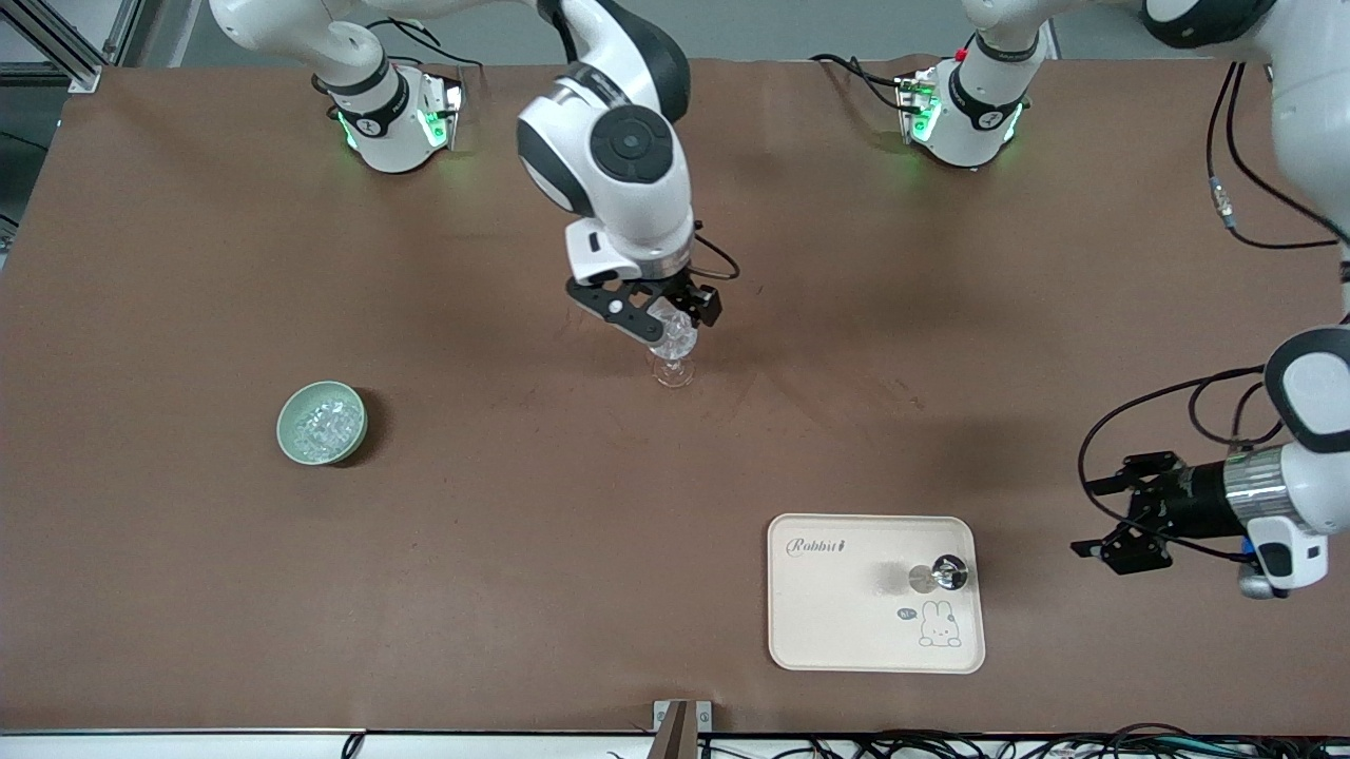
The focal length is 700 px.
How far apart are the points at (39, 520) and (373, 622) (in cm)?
56.7
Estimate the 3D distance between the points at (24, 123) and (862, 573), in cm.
303.2
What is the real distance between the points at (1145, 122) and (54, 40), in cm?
206.7
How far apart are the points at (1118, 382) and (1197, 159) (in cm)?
49.8
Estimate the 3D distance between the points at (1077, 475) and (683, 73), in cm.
86.5
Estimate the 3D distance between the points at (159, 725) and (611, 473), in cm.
71.4
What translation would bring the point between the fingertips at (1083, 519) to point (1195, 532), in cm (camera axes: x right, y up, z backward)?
3.8, 1.2, 12.8
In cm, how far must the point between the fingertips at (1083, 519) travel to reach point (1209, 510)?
15.8
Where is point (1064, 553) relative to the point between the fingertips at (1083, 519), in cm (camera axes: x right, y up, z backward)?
8.9, -9.2, -20.0
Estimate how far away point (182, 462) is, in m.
1.11
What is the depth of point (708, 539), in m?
1.05
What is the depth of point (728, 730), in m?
0.95
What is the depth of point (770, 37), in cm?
246.0
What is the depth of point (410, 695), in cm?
97.9
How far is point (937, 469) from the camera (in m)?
1.08
